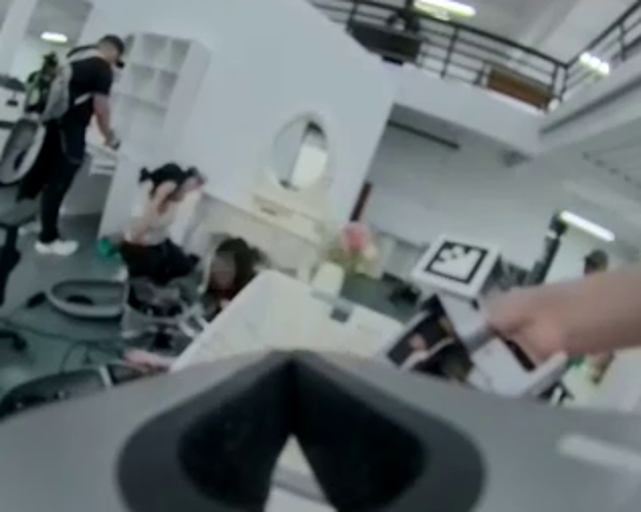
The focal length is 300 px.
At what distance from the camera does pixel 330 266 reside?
74.2 cm

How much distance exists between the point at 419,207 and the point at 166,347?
394.5cm

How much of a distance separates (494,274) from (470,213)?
15.275 ft

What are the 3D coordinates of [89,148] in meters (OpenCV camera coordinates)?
(-1.724, -0.753, 1.806)

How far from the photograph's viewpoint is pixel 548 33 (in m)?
3.537

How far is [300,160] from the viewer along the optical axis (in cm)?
228.8

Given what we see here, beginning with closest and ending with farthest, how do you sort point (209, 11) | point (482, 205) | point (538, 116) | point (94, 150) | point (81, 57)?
point (81, 57) → point (94, 150) → point (209, 11) → point (538, 116) → point (482, 205)

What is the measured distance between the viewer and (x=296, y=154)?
230.3 centimetres

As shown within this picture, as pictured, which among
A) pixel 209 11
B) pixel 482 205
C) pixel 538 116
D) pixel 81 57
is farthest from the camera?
pixel 482 205

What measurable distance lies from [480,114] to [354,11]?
7.022ft

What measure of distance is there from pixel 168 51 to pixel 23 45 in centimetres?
235.8

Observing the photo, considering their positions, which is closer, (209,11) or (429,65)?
(209,11)

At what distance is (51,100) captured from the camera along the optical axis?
120.8cm

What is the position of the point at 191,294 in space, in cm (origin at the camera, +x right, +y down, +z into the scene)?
(-88.9, 28.7, 201.7)

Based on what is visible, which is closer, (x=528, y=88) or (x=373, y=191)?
(x=528, y=88)

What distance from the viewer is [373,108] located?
6.752 ft

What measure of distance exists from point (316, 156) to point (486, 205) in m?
3.269

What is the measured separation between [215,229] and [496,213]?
4114 millimetres

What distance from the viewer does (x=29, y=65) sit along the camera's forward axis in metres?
2.302

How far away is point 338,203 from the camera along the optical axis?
2227mm

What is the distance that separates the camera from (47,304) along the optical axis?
132.6cm

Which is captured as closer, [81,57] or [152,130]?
[81,57]

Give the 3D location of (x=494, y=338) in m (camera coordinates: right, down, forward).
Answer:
(0.145, 0.072, 0.242)
